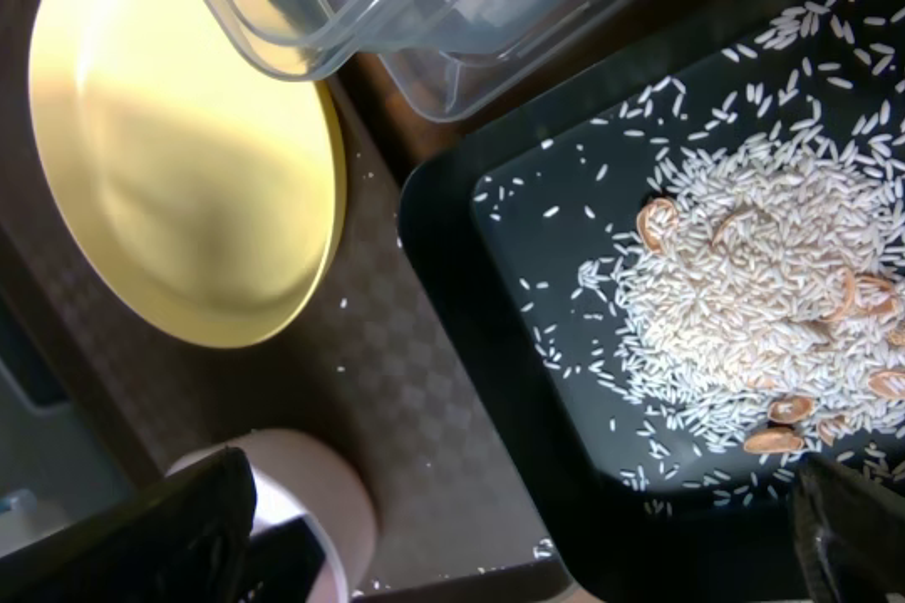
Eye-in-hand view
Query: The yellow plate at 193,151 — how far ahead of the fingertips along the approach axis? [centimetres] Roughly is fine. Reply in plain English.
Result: Along the gripper's pointing direction, the yellow plate at 193,151 lies ahead of the fingertips by 20 centimetres.
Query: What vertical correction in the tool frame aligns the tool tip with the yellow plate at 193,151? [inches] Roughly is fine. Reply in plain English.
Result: The up/down offset of the yellow plate at 193,151 from the tool axis, in gripper coordinates, is 1 inch up.
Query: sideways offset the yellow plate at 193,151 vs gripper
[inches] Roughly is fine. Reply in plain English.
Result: The side offset from the fingertips to the yellow plate at 193,151 works out to 6 inches to the left.
